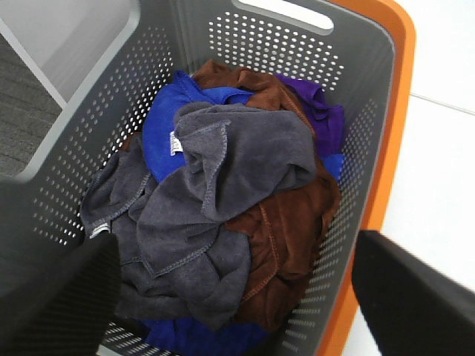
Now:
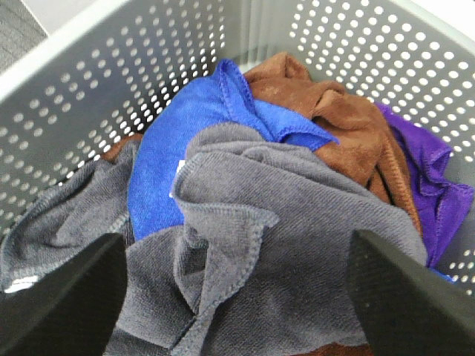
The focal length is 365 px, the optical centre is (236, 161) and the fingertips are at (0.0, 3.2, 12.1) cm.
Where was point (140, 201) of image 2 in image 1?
[154, 162]
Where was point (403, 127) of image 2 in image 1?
[292, 82]
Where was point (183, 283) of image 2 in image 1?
[195, 189]
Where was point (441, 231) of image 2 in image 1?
[333, 136]
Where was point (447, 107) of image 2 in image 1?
[316, 65]
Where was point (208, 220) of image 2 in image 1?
[199, 140]
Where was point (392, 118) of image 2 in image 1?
[285, 80]
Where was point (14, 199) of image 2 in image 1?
[77, 187]
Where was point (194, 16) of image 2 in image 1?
[154, 49]
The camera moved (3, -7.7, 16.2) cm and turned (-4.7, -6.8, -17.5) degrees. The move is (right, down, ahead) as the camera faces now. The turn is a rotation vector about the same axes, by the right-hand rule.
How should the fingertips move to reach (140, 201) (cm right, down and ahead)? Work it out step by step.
Same point in image 1: (154, 162)
Lens distortion: small
With the camera's turn undone = (154, 162) rotated by (4.7, 6.8, 17.5) degrees = (206, 115)
Shift in y = 115 - 201 = -86 px
Pixels from centre = 115 - 161 = -46 px
Depth = (focal length * move down - pixels from centre * move ahead) / shift = (365 * (-7.7) - (-46) * 16.2) / (-86) = (-2810.5 - (-745.2)) / (-86) = -2065.3 / (-86) = 24.0 cm
Right of the camera = (x - centre x) * depth / focal length = (140 - 236) * 24.0 / 365 = -6.3 cm
Down from the camera = (y - centre y) * depth / focal length = (201 - 161) * 24.0 / 365 = 2.6 cm
From the fingertips = (right, down, depth) - fingertips = (-6.3, 2.6, 24.0) - (0.0, 3.2, 12.1) = (-6.3, -0.6, 11.9) cm
Between the fingers? no
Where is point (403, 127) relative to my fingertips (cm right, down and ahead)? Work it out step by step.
Same point in image 1: (292, 82)
Lens distortion: small
With the camera's turn undone = (292, 82) rotated by (4.7, 6.8, 17.5) degrees = (366, 76)
Shift in y = 76 - 127 = -51 px
Pixels from centre = 76 - 161 = -85 px
Depth = (focal length * move down - pixels from centre * move ahead) / shift = (365 * (-7.7) - (-85) * 16.2) / (-51) = (-2810.5 - (-1377)) / (-51) = -1433.5 / (-51) = 28.1 cm
Right of the camera = (x - centre x) * depth / focal length = (403 - 236) * 28.1 / 365 = 12.9 cm
Down from the camera = (y - centre y) * depth / focal length = (127 - 161) * 28.1 / 365 = -2.6 cm
From the fingertips = (right, down, depth) - fingertips = (12.9, -2.6, 28.1) - (0.0, 3.2, 12.1) = (12.9, -5.8, 16.0) cm
Between the fingers? no
